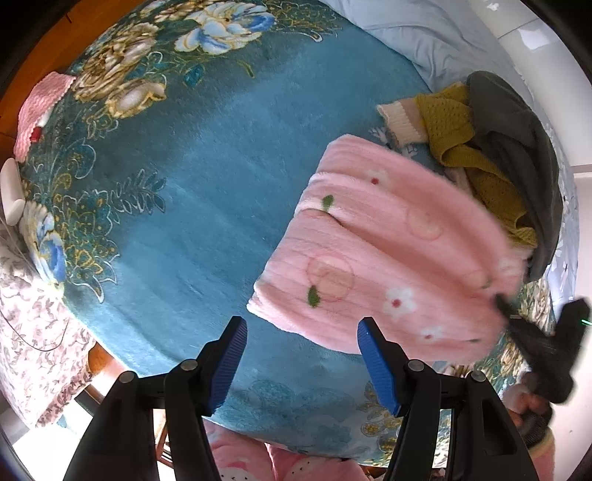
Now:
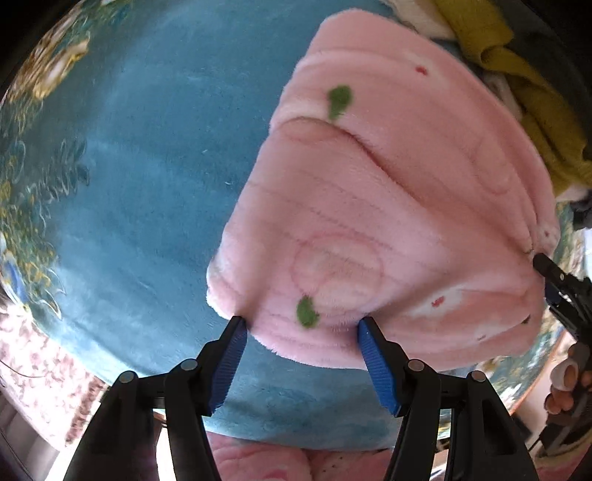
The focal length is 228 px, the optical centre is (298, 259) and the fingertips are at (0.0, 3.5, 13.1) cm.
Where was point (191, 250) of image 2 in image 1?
[235, 275]
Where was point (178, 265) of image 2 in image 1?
[224, 282]
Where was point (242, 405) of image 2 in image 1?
[240, 392]
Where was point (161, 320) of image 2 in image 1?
[200, 316]
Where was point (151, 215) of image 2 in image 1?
[212, 247]
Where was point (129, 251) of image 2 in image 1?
[189, 266]
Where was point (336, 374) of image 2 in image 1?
[313, 374]
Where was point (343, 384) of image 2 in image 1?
[316, 385]
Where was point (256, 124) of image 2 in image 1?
[286, 208]
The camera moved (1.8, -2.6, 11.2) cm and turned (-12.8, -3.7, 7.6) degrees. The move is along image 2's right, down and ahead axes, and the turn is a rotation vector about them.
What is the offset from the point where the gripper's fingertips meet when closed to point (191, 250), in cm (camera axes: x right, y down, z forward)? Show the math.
Same point in image 1: (235, 275)
Lens distortion: too large to triangulate
Depth: about 15.2 cm
Right of the camera: about -7.7 cm
Down from the camera: about -0.6 cm
From the fingertips = (right, down, depth) - fingertips = (-7.7, -0.6, 15.2) - (0.0, 3.5, 13.1) = (-7.7, -4.1, 2.1) cm
Between the fingers? no
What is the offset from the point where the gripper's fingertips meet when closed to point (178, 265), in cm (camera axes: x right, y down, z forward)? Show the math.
Same point in image 1: (224, 282)
Lens distortion: too large to triangulate
Depth: about 15.3 cm
Right of the camera: about -8.9 cm
Down from the camera: about 0.4 cm
From the fingertips = (right, down, depth) - fingertips = (-8.9, 0.4, 15.3) - (0.0, 3.5, 13.1) = (-8.9, -3.1, 2.2) cm
Between the fingers? no
